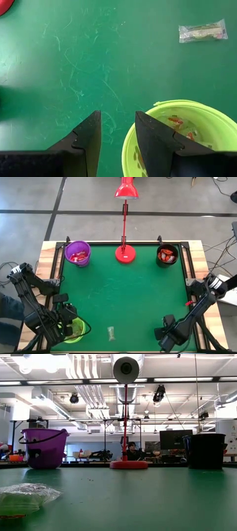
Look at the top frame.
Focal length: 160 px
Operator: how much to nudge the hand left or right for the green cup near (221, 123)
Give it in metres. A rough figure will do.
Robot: right by 0.13 m
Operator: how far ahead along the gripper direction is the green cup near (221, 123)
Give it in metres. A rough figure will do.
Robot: 0.07 m
